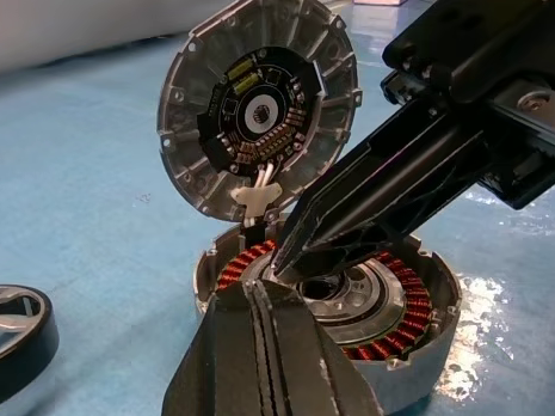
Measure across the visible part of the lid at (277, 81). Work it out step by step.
Actual span ≈ 8.6 cm
Edge pixels: (173, 182), (342, 20)
Apparent span = √((342 − 173)² + (182 − 20)²) = 234 px
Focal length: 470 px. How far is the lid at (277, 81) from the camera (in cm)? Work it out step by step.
Distance = focal length × actual span ÷ apparent span = 470 × 8.6 ÷ 234 = 17.3 cm
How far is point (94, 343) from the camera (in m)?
0.213
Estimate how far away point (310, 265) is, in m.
0.146
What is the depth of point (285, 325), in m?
0.079
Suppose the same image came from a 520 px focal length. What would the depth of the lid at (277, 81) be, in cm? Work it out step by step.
Distance = focal length × actual span ÷ apparent span = 520 × 8.6 ÷ 234 = 19.1 cm
